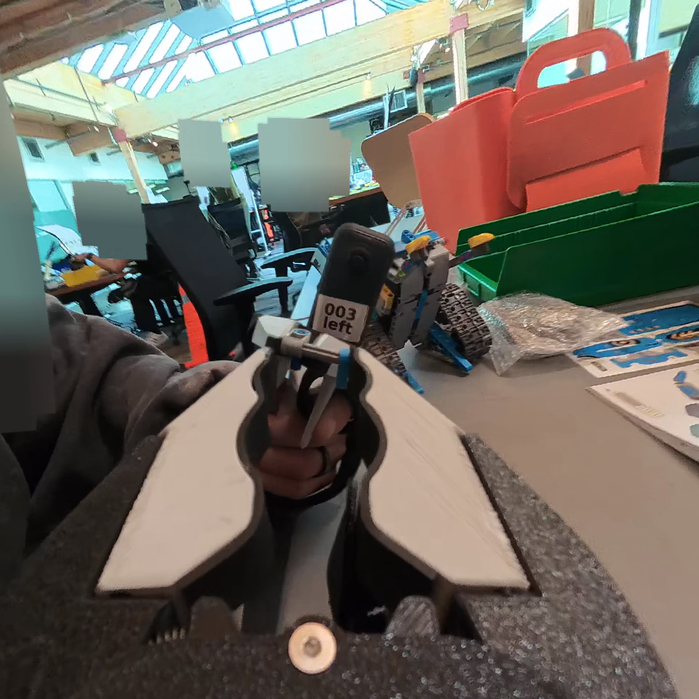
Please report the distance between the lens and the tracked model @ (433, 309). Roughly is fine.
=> Approximately 45 cm
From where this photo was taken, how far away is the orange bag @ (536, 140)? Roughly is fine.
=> Approximately 67 cm
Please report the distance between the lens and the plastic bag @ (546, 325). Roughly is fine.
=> Approximately 44 cm
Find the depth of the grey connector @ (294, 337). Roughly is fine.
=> Approximately 15 cm
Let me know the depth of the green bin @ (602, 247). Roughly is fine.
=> Approximately 52 cm
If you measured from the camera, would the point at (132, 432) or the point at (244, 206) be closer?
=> The point at (132, 432)
